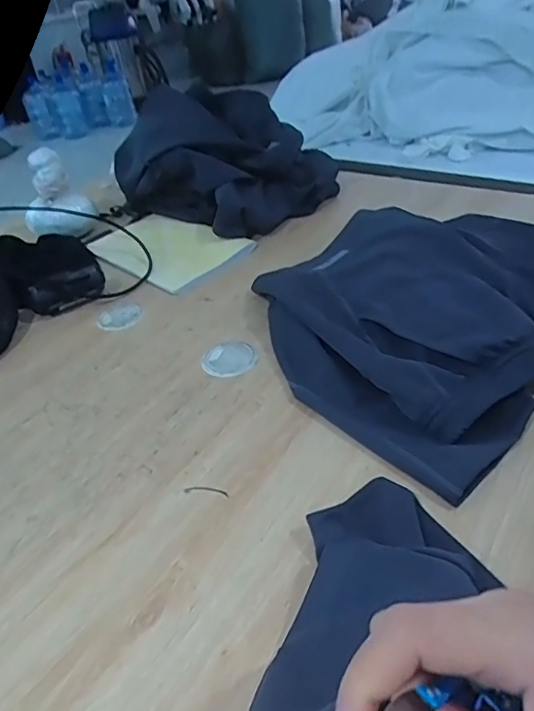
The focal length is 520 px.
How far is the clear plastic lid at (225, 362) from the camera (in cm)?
63.6
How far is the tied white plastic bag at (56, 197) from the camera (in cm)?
91.7
